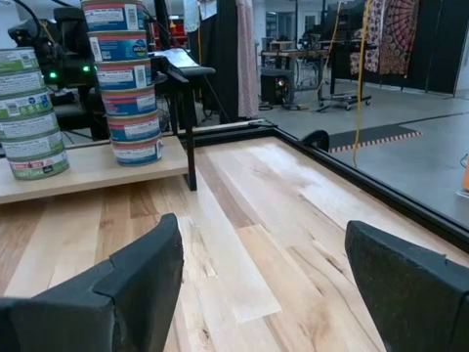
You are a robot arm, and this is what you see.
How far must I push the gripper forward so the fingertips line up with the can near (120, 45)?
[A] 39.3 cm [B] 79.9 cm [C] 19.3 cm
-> A
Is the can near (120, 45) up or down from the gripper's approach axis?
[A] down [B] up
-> B
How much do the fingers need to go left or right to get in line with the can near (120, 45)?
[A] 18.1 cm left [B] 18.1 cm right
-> A
